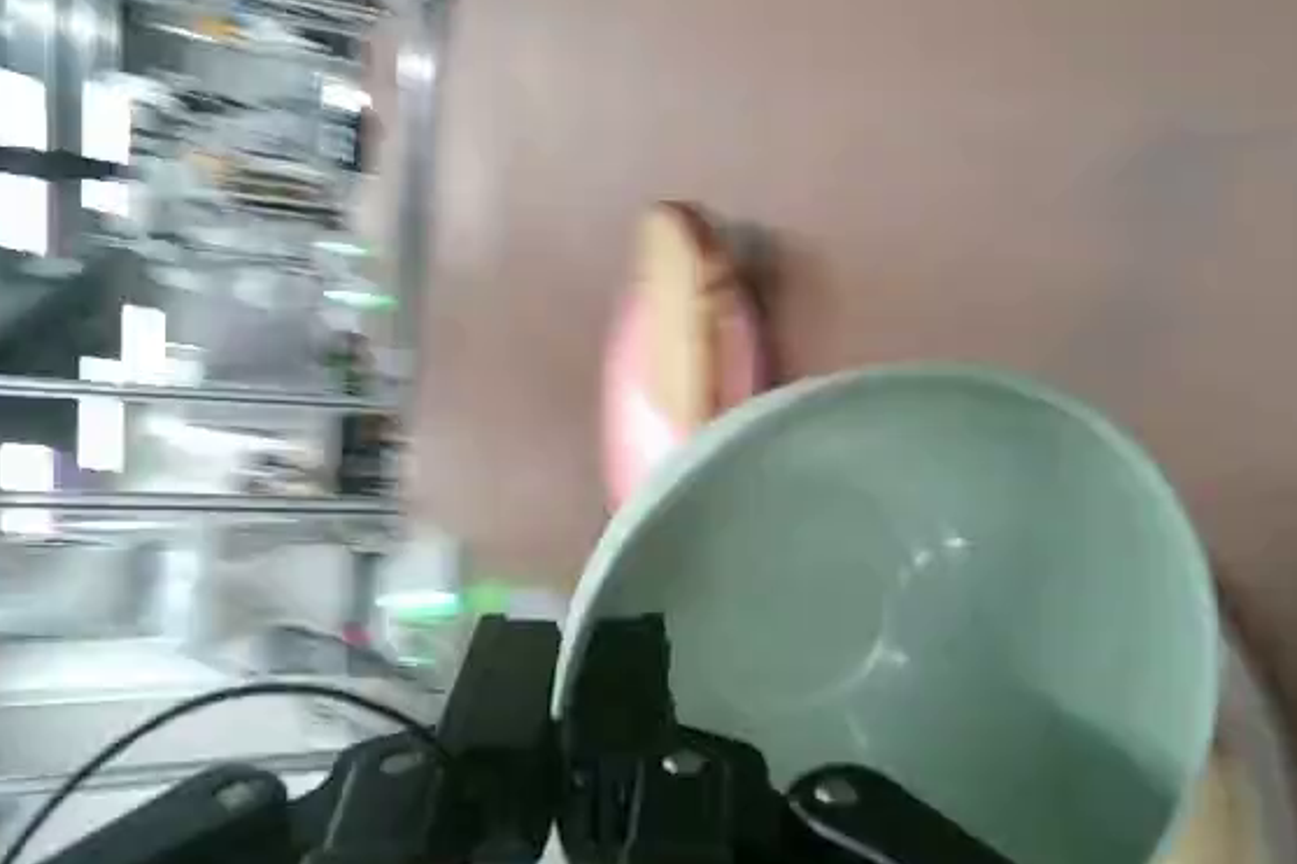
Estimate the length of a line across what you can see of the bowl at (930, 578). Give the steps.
Actual span: about 9.8 cm
Opposite edges: (642, 490), (1216, 708)
Span in pixels = sqrt((1216 - 642)^2 + (708 - 490)^2) = 614 px
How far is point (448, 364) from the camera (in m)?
1.539
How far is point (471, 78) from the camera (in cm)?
150.4
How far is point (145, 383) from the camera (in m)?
3.299
